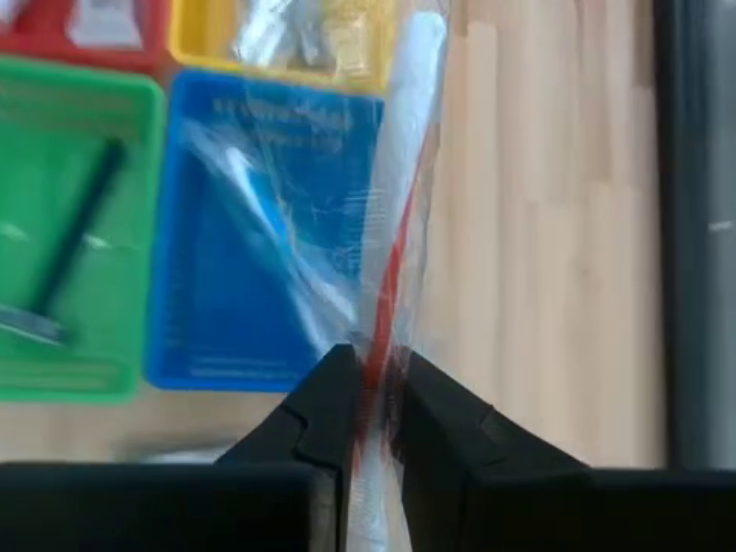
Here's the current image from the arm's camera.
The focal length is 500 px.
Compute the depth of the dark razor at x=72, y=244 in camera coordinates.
around 257 millimetres
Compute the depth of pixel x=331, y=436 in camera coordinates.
around 66 millimetres
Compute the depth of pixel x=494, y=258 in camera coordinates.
around 340 millimetres
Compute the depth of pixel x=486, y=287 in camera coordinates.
around 337 millimetres
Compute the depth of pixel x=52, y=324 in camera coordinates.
around 247 millimetres
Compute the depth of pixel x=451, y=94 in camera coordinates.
around 342 millimetres
